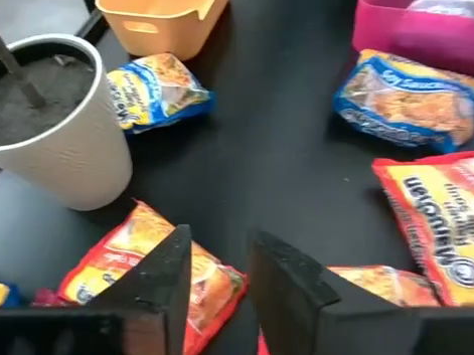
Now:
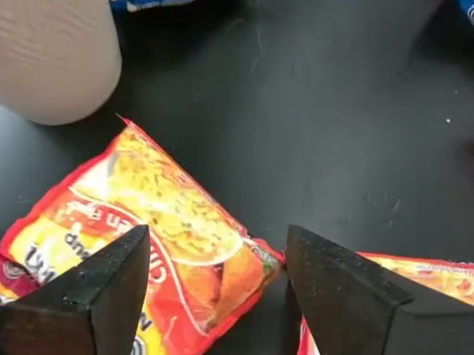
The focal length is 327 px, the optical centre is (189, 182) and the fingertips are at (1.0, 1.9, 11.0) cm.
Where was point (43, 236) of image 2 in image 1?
[88, 278]
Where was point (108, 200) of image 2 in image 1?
[130, 249]
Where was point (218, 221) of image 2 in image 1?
[200, 255]
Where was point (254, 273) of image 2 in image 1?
[225, 285]
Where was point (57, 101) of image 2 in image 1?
[93, 193]
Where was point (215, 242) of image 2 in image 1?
[198, 267]
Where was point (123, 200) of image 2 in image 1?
[140, 248]
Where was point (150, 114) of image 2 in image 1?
[152, 196]
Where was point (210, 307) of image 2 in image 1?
[200, 309]
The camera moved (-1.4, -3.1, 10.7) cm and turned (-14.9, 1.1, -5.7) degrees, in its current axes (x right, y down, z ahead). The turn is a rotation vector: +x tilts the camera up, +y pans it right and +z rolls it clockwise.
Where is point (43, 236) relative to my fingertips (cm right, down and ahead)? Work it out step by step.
In image 1: (88, 278)
Lens distortion: small
Without the rotation = (88, 278) rotated by (14.9, -1.1, 5.7) degrees = (80, 180)
Parallax in y = 180 - 236 = -56 px
Pixels from centre = 180 - 182 = -2 px
Depth = (focal length * move down - pixels from centre * move ahead) / parallax = (327 * (-3.1) - (-2) * 10.7) / (-56) = (-1013.7 - (-21.4)) / (-56) = -992.3 / (-56) = 17.7 cm
Right of the camera = (x - centre x) * depth / focal length = (43 - 189) * 17.7 / 327 = -7.9 cm
Down from the camera = (y - centre y) * depth / focal length = (236 - 182) * 17.7 / 327 = 2.9 cm
From the fingertips = (right, down, depth) - fingertips = (-7.9, 2.9, 17.7) - (1.0, 1.9, 11.0) = (-8.9, 1.0, 6.7) cm
Is that point where the fingertips would close? no
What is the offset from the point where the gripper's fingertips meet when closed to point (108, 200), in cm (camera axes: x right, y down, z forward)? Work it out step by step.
In image 1: (130, 249)
Lens distortion: small
Without the rotation = (130, 249) rotated by (14.9, -1.1, 5.7) degrees = (122, 157)
Parallax in y = 157 - 200 = -43 px
Pixels from centre = 157 - 182 = -25 px
Depth = (focal length * move down - pixels from centre * move ahead) / parallax = (327 * (-3.1) - (-25) * 10.7) / (-43) = (-1013.7 - (-267.5)) / (-43) = -746.2 / (-43) = 17.4 cm
Right of the camera = (x - centre x) * depth / focal length = (108 - 189) * 17.4 / 327 = -4.3 cm
Down from the camera = (y - centre y) * depth / focal length = (200 - 182) * 17.4 / 327 = 1.0 cm
From the fingertips = (right, down, depth) - fingertips = (-4.3, 1.0, 17.4) - (1.0, 1.9, 11.0) = (-5.3, -0.9, 6.4) cm
Is that point where the fingertips would close? no
